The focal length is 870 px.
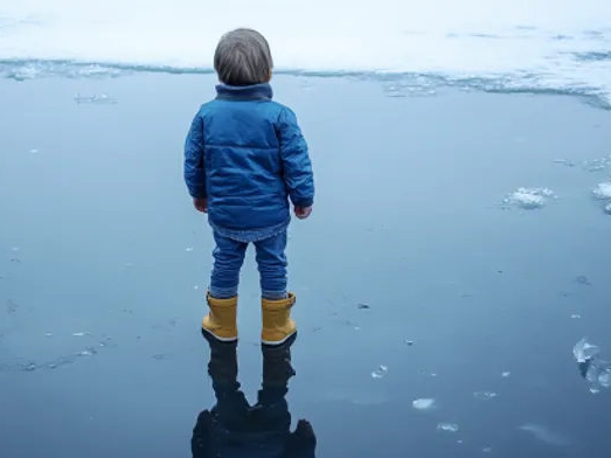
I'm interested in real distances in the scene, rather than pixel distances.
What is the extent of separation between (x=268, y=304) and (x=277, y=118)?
2.53 ft

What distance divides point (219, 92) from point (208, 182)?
0.36 metres

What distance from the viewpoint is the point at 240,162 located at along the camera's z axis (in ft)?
11.0

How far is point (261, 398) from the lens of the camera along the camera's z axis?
3281mm

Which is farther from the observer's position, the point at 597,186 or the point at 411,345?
the point at 597,186

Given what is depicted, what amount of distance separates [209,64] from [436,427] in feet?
17.6

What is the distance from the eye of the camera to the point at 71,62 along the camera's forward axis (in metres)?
8.00

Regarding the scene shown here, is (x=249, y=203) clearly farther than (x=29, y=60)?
No

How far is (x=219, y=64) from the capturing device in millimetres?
3260

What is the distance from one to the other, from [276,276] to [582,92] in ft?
14.4

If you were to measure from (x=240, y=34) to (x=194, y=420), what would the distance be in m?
1.43

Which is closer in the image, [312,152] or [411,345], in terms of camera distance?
[411,345]

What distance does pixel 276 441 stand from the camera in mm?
3045

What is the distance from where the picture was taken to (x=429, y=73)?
7695 millimetres

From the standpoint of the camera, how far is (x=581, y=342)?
360cm

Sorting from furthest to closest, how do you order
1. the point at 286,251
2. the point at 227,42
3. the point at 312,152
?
1. the point at 312,152
2. the point at 286,251
3. the point at 227,42

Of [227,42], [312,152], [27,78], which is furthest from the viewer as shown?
[27,78]

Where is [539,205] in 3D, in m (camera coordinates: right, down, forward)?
(1.29, -0.13, 4.89)

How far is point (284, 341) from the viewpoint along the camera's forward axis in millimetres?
3625

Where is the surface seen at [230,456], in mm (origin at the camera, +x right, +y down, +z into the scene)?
(-255, 774, 2960)

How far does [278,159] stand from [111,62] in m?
5.05

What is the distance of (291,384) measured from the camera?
3.36 m

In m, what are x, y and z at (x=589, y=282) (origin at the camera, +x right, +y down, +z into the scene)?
(1.31, 0.25, 4.09)
